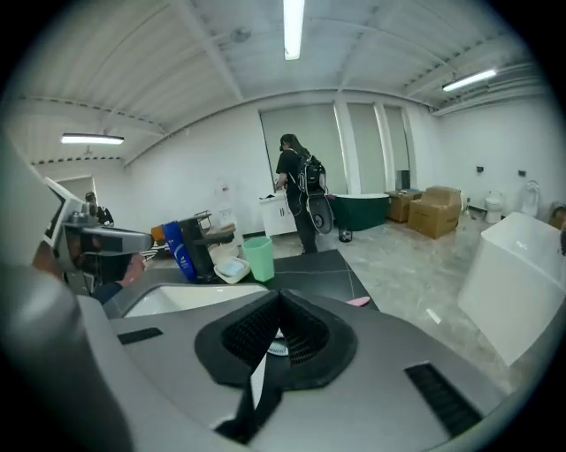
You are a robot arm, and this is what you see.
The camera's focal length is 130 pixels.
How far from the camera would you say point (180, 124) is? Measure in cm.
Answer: Roughly 203.0cm from the viewpoint.
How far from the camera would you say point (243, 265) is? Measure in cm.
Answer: Roughly 35.2cm from the viewpoint.
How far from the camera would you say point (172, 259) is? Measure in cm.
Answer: Roughly 231.9cm from the viewpoint.
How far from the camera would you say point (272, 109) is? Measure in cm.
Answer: Roughly 220.8cm from the viewpoint.
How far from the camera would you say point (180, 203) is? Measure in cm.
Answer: Roughly 266.6cm from the viewpoint.
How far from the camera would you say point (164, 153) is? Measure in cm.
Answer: Roughly 234.5cm from the viewpoint.
